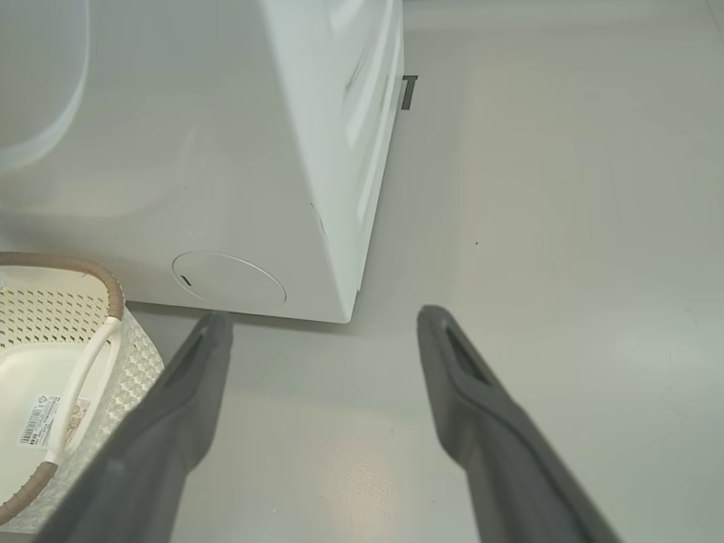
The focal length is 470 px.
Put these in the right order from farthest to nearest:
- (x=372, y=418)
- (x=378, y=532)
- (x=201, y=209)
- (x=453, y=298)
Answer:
(x=453, y=298), (x=372, y=418), (x=378, y=532), (x=201, y=209)

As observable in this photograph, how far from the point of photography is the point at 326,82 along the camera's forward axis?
0.959ft

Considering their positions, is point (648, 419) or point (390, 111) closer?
point (648, 419)

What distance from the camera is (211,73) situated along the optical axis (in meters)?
0.225

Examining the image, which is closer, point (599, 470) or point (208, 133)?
point (208, 133)

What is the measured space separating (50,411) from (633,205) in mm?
639

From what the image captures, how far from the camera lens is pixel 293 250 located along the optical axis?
345 millimetres

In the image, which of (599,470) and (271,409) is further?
(271,409)

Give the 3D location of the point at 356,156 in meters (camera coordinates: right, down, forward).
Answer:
(-0.004, -0.100, 0.400)

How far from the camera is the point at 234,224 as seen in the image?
331mm

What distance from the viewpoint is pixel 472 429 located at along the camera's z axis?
8.1 centimetres

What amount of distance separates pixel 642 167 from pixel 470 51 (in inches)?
11.85

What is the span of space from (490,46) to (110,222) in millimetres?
592

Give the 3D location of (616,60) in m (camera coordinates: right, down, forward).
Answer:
(0.344, -0.286, 0.638)

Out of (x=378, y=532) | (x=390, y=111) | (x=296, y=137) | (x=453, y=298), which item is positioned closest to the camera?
(x=296, y=137)

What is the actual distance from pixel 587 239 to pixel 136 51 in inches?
17.55

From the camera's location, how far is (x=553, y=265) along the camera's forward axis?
1.582 feet

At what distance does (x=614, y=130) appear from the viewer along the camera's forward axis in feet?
1.874

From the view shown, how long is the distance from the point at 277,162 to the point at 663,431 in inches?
14.36

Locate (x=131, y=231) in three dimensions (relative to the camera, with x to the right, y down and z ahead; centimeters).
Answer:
(-18.6, -3.2, 36.4)

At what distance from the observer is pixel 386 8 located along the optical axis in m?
0.479

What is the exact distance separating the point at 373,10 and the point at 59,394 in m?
0.481

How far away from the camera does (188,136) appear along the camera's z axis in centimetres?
26.5
